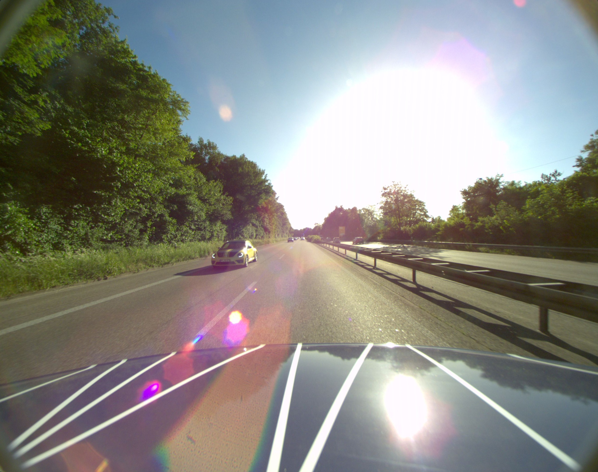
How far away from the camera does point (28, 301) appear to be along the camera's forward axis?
20.7 ft

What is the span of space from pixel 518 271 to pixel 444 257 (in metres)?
6.93

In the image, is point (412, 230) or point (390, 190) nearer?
point (412, 230)

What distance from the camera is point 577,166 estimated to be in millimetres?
31427

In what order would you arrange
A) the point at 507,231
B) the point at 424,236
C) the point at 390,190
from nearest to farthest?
the point at 507,231 → the point at 424,236 → the point at 390,190

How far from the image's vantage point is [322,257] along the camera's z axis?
15.8 m

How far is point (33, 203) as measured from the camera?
948 cm

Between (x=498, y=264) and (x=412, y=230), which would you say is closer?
(x=498, y=264)

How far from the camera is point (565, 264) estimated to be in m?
12.0

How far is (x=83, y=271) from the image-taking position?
838 centimetres

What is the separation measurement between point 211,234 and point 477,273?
83.2 feet

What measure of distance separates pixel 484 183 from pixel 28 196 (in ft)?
172

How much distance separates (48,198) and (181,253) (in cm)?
691

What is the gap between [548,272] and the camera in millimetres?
9810

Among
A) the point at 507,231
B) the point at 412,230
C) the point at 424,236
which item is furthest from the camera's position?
the point at 412,230

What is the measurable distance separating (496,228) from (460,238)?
4.91 metres

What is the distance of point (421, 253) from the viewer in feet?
67.9

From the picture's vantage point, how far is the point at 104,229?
1290 centimetres

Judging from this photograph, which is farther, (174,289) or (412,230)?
(412,230)

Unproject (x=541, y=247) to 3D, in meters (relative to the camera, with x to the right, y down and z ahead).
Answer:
(18.95, 0.70, 16.47)

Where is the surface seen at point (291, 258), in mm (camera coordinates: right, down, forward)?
(-647, 1545, 16339)

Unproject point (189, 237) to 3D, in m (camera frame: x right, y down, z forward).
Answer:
(-11.28, -0.07, 21.35)

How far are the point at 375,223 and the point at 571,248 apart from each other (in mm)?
54370
